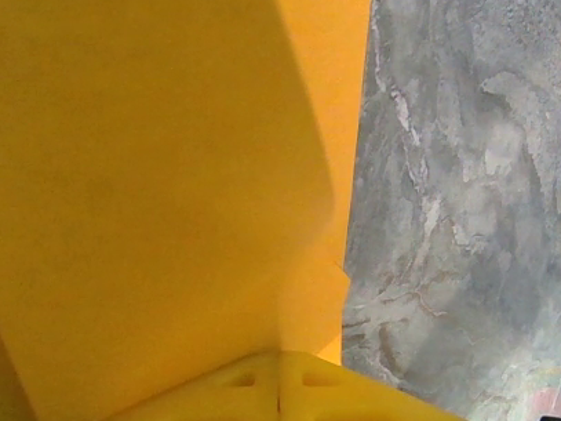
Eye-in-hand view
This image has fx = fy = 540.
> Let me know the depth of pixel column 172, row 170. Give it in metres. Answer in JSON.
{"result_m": 0.067}
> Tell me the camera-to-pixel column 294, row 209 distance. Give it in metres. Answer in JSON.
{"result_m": 0.085}
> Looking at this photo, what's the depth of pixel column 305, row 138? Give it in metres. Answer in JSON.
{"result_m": 0.083}
